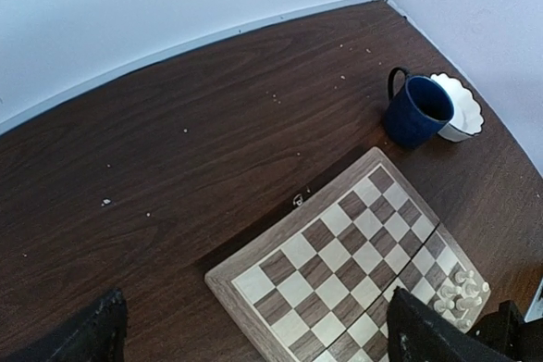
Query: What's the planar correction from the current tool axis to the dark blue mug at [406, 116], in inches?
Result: right by 8.3in / down by 1.6in
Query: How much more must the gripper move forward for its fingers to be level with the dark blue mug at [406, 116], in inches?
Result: 13.1in
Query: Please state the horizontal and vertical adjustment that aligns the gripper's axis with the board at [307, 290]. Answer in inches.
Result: right by 2.1in / down by 6.9in
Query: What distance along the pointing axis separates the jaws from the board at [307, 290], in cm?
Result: 15.5cm
